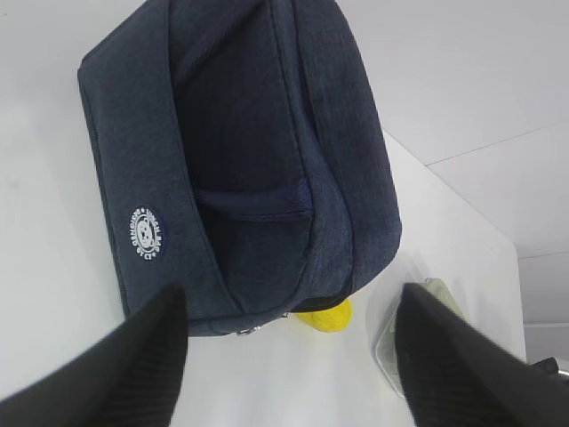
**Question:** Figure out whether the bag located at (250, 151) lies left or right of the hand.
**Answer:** Left

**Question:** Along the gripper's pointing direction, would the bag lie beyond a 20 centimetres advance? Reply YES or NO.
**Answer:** NO

